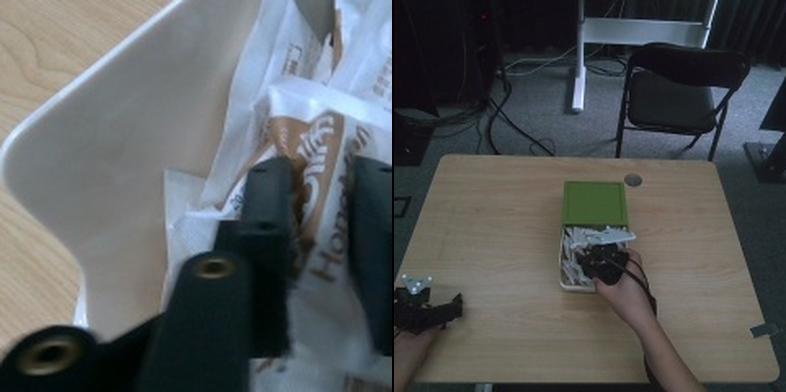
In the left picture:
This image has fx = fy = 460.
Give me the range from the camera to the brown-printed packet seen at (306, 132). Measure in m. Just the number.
0.092
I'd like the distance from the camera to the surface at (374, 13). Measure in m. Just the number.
0.112
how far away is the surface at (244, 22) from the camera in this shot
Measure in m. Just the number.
0.109
